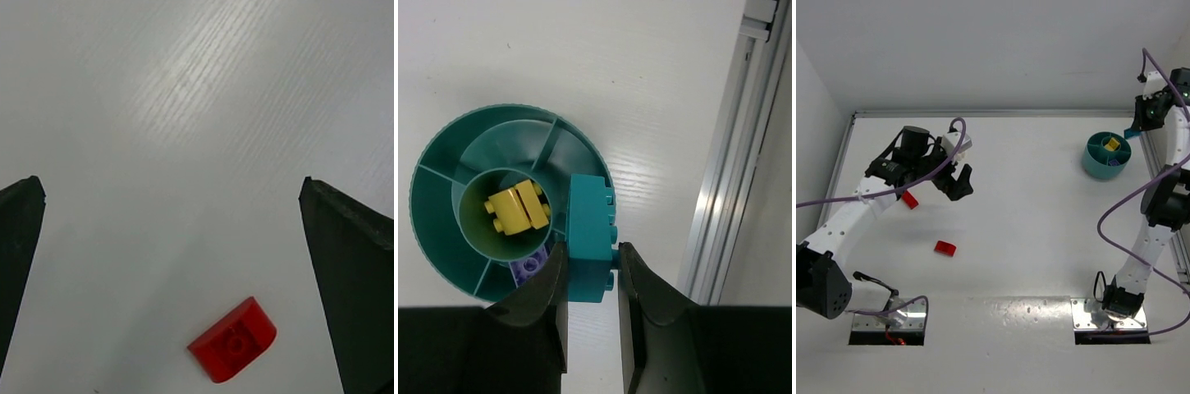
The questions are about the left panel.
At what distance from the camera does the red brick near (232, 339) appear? 32.7 cm
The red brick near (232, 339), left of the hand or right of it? right
